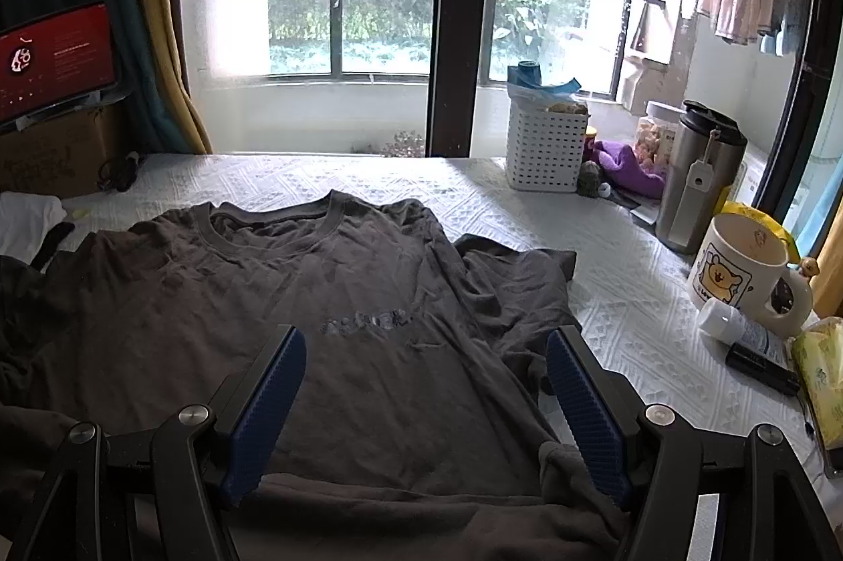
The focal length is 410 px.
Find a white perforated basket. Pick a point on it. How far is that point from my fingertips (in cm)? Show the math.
Where the fingertips would meet: pixel (428, 340), depth ≈ 12.9 cm
White perforated basket: pixel (543, 140), depth ≈ 51.0 cm
Forward = object depth − fingertip depth = 51.0 − 12.9 = 38.1 cm
Right of the fingertips ≈ 15.1 cm
Down from the fingertips ≈ -14.8 cm
Distance = √(forward² + right² + down²) = √(38.1² + 15.1² + (-14.8)²) = 43.6 cm
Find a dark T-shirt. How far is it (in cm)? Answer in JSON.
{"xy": [420, 487], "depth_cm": 21.8}
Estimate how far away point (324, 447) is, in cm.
23.8
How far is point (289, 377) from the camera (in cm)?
10.2
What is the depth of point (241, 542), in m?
0.163
